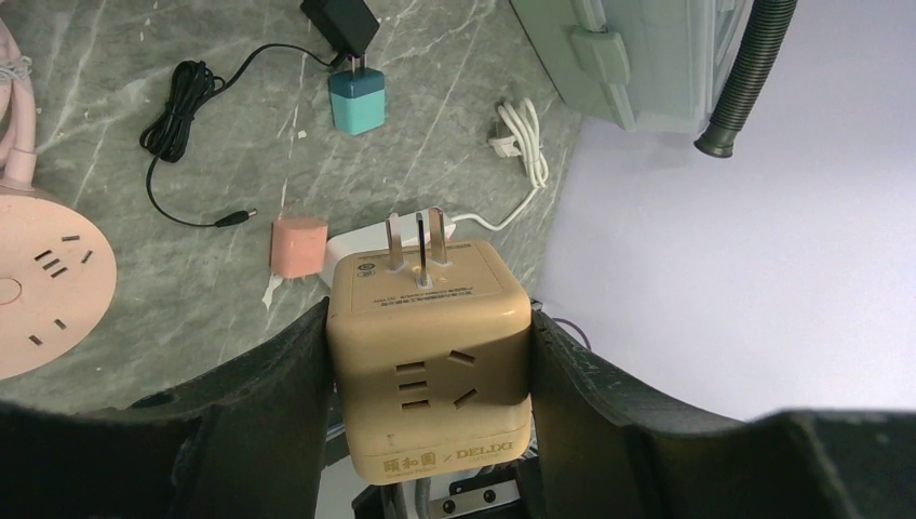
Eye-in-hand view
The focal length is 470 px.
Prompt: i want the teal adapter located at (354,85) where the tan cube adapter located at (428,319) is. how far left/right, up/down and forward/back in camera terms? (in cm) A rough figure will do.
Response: Right: 7cm; down: 15cm; back: 24cm.

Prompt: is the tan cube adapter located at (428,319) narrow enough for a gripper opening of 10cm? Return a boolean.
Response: True

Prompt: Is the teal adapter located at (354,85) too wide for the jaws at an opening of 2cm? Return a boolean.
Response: True

